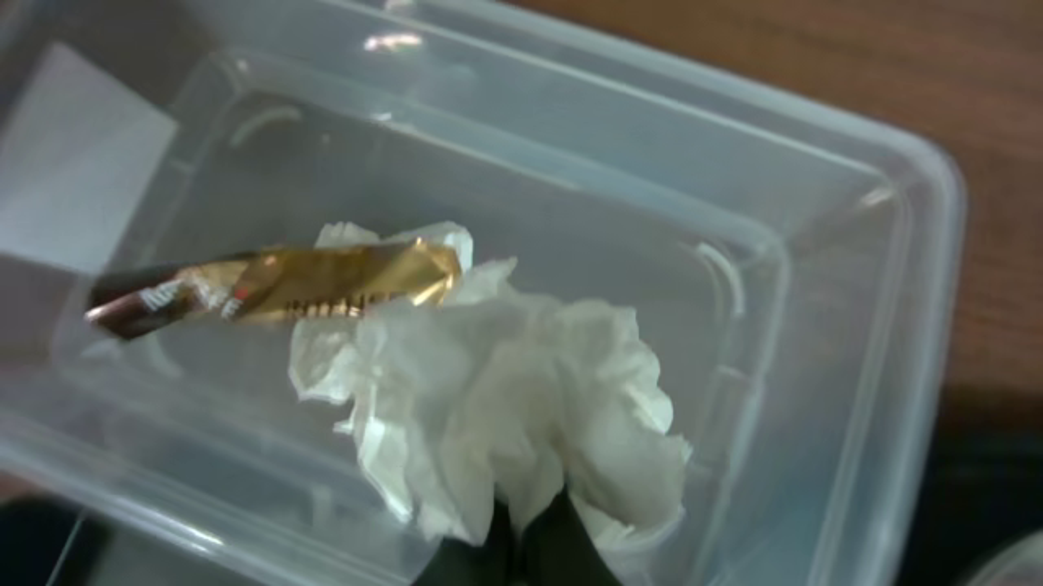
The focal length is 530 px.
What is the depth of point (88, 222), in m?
0.228
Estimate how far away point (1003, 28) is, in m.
0.285
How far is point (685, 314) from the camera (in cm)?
25.7
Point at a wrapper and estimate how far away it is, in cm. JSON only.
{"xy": [281, 284], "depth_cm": 23.1}
